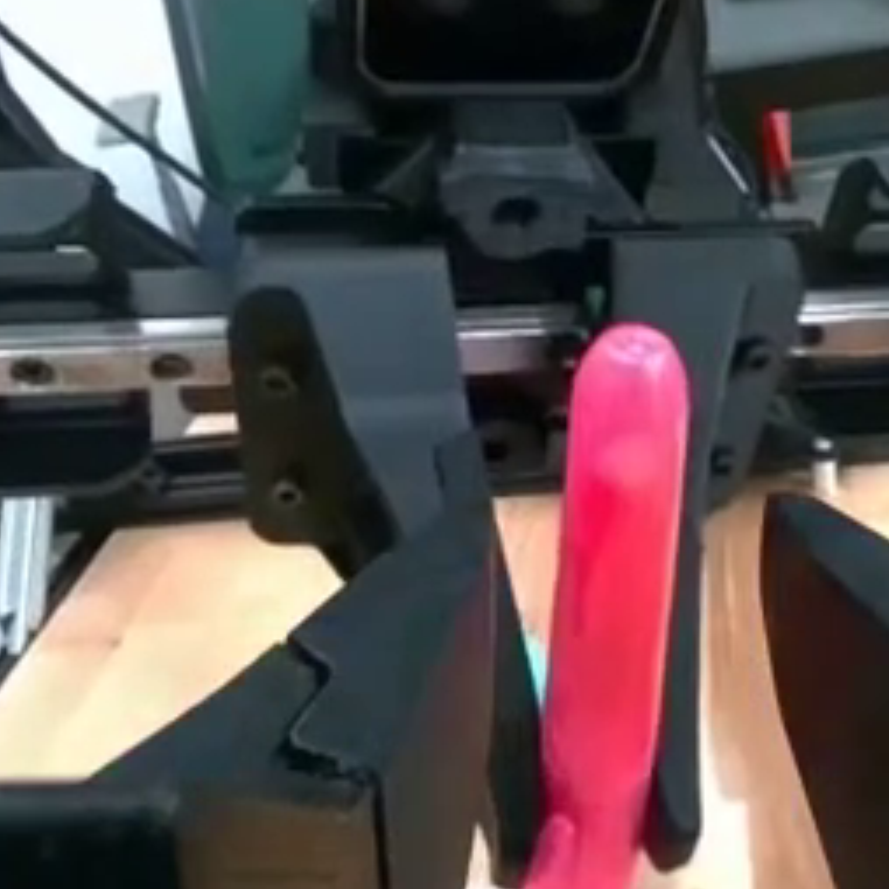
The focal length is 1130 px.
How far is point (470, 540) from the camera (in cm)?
9.3
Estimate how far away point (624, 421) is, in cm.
9.4
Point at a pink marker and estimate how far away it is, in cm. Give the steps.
Position in the image: (617, 537)
Edge pixels: (551, 645), (662, 656)
Apparent span = √((662 − 551)² + (656 − 645)²) = 112 px
Actual span ≈ 1.0 cm
Distance from the camera = focal length × actual span ÷ apparent span = 1130 × 1.0 ÷ 112 = 10.1 cm
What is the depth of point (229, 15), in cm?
265.7
